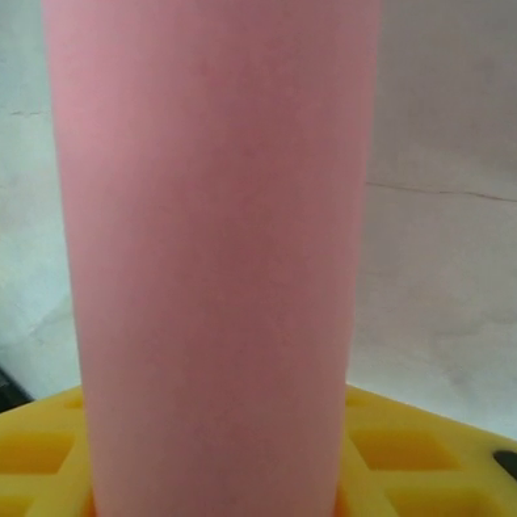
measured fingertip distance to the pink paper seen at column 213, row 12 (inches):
3
